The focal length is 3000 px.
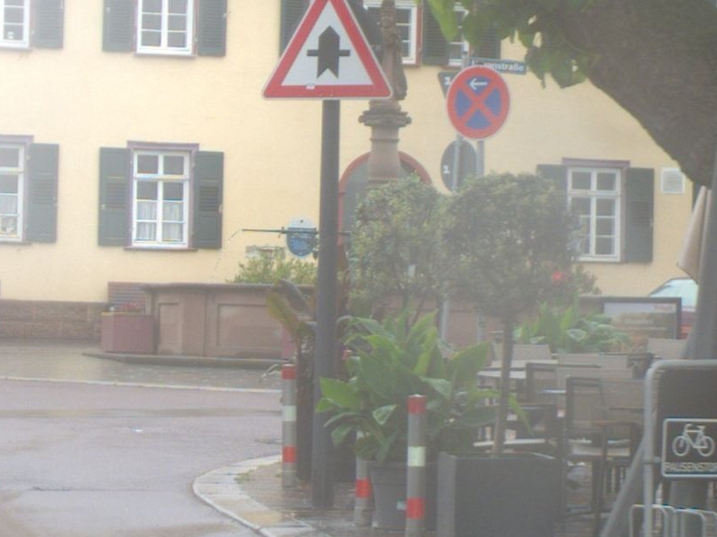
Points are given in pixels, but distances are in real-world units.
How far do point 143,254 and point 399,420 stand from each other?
103 ft

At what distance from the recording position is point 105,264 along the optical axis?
155ft

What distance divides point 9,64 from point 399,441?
31.1 m

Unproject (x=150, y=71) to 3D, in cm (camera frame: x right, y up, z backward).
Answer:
(-330, 311, -4752)

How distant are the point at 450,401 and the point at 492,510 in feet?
2.28

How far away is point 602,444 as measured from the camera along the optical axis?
1749 centimetres

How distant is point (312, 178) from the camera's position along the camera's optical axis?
48130mm

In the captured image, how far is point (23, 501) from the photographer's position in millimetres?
17921

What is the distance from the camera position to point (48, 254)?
154 ft

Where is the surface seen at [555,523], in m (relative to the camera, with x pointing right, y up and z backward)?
(0.96, -1.23, -14.68)

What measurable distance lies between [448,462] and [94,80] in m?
32.6

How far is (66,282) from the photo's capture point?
154 ft

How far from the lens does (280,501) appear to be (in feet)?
59.3

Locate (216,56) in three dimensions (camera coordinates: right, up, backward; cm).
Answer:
(-226, 336, -4782)

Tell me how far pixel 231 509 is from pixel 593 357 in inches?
123

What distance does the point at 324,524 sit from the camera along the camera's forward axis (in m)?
17.3

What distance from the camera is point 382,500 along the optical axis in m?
16.6
